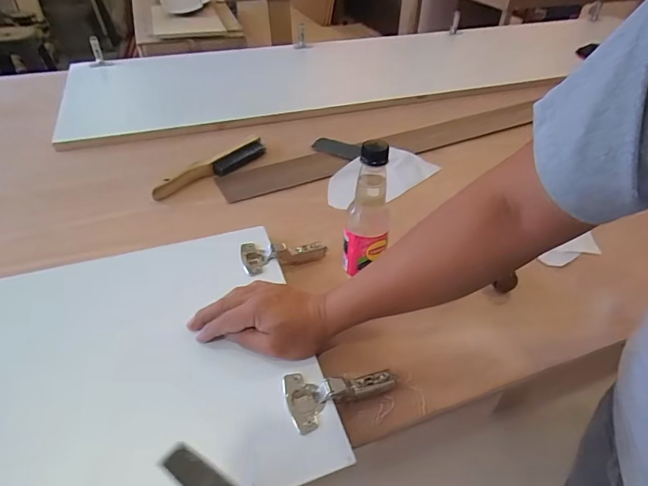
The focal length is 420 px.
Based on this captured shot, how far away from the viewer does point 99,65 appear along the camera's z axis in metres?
1.187

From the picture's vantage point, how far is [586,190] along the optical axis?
0.293m

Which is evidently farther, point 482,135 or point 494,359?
point 482,135

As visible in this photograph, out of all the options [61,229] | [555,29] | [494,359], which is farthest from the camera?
[555,29]

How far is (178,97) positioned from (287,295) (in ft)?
3.826

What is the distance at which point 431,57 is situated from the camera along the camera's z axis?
4.801ft

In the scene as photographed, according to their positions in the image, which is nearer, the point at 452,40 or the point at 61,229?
the point at 61,229

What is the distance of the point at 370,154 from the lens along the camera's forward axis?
0.446m

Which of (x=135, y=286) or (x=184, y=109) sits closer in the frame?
(x=135, y=286)

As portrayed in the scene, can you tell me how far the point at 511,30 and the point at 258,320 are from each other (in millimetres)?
1569

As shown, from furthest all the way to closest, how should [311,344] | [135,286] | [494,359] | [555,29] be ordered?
[555,29], [135,286], [494,359], [311,344]

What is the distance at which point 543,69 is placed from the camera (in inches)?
62.93

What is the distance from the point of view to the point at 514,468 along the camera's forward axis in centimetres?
104.9

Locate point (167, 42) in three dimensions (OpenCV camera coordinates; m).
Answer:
(-0.699, -0.894, 1.881)

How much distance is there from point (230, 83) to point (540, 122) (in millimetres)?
1243

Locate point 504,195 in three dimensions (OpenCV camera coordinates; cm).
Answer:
(15.2, -4.0, 35.2)

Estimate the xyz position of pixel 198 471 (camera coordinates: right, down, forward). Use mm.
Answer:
(-98, 179, 331)

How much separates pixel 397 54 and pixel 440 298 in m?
1.212

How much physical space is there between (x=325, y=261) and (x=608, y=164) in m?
0.381

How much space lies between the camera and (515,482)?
3.397 feet

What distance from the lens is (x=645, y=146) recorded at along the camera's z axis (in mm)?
258

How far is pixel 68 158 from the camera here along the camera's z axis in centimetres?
80.0

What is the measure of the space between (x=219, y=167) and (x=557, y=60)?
4.802 feet
